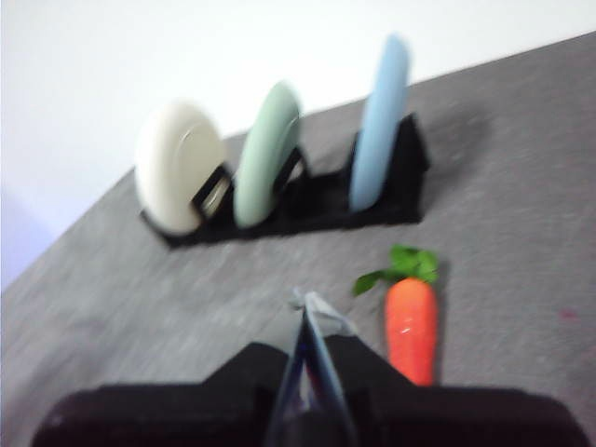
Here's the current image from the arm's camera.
fingertip aim correction toward the carrot at (412, 325): Right by 3.4 inches, down by 5.0 inches.
the carrot at (412, 325) offset from fingertips along pointing direction: 6.6 inches.
